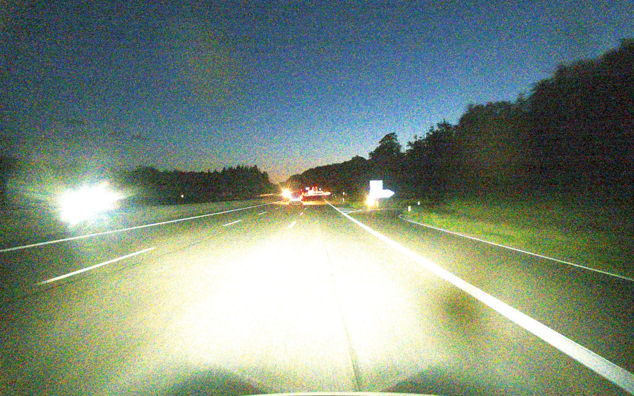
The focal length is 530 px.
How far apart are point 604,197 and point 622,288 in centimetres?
1490

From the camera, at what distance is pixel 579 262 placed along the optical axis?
42.7 feet

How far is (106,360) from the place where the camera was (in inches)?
194

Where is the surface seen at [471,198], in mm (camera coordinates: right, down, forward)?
(11851, 303, 42384)

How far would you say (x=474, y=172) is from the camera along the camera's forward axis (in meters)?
43.5

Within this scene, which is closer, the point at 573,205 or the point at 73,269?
the point at 73,269

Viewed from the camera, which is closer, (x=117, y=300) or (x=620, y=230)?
(x=117, y=300)

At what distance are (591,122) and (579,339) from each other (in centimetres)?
2546

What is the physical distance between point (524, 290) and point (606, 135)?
21.3m

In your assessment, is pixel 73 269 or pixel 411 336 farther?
pixel 73 269

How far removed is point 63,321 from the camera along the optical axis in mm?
6397

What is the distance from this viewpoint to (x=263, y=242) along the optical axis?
58.7 feet

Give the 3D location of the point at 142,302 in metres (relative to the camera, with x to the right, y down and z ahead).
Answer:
(-2.55, 1.46, 7.58)

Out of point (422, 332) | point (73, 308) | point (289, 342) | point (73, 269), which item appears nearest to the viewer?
point (289, 342)

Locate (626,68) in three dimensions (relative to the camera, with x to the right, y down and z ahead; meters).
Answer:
(13.07, -5.17, 22.89)

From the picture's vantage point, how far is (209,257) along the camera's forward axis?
523 inches

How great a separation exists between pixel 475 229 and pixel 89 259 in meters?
16.1

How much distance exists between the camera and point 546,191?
28324 mm

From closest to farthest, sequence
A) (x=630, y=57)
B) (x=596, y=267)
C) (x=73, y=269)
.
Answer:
(x=73, y=269)
(x=596, y=267)
(x=630, y=57)

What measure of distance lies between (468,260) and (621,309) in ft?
19.4

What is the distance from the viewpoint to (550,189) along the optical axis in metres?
28.9

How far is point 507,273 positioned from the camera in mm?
11138

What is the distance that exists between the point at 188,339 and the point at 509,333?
3.63 m
